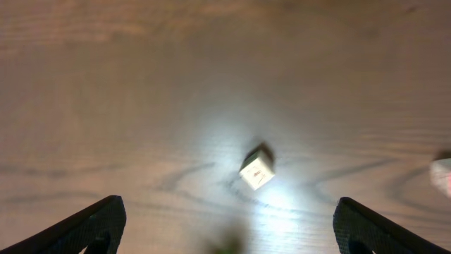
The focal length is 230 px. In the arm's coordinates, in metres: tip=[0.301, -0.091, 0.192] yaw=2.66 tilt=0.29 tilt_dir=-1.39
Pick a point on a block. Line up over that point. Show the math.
Block: at (256, 172)
Where the gripper would land: (255, 117)
Error right in the image ≈ 0.005 m
Error up in the image ≈ -0.062 m
Image right, in the arm's axes = (cos(yaw), sin(yaw)) = (cos(2.66), sin(2.66)) = (-0.886, 0.463)
Image up, in the arm's axes = (-sin(yaw), cos(yaw)) = (-0.463, -0.886)
Move = error right × image right + error up × image up = 0.005 × (-0.886, 0.463) + (-0.062) × (-0.463, -0.886) = (0.024, 0.057) m
New position = tip + move = (0.301, -0.091) + (0.024, 0.057) = (0.325, -0.034) m
Length of the move = √(0.024² + 0.057²) = 0.062 m
Lined up before the move (within 0.02 m)? 0.062 ≥ 0.02, so no
